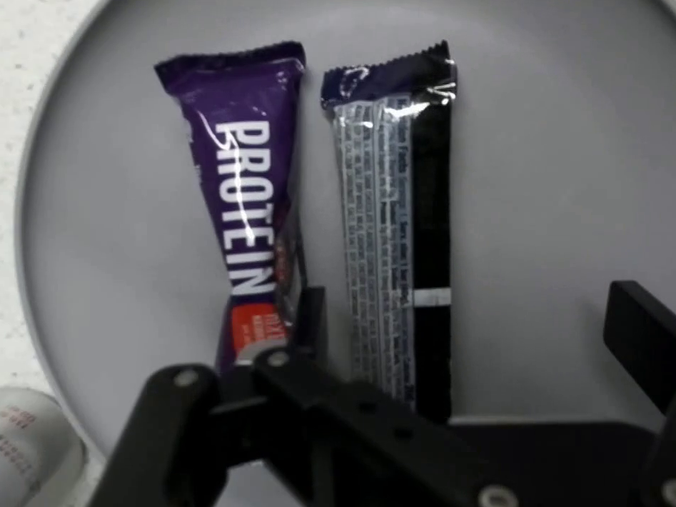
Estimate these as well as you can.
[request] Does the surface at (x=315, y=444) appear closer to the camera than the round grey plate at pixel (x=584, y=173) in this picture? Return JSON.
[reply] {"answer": true}
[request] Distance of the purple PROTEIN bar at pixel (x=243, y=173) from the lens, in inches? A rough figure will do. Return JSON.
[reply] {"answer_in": 7}
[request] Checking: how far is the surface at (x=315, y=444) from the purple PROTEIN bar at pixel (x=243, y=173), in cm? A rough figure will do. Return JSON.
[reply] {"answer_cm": 10}
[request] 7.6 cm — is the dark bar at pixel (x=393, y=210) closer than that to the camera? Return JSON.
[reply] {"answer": false}
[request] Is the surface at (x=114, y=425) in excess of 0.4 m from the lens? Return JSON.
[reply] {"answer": false}
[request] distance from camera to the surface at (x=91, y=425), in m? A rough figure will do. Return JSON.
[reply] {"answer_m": 0.22}
